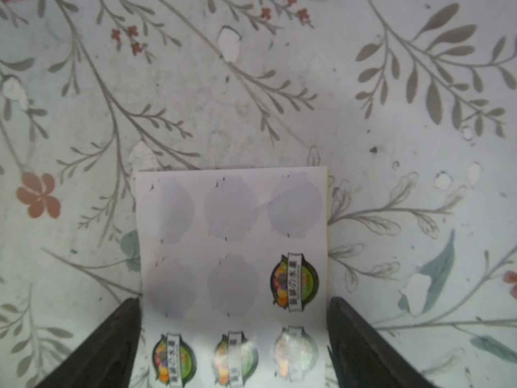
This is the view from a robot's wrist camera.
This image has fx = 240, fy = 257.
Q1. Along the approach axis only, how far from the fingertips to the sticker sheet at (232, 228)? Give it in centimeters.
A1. About 1.1 cm

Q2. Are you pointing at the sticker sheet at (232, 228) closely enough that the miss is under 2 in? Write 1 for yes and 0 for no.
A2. 1

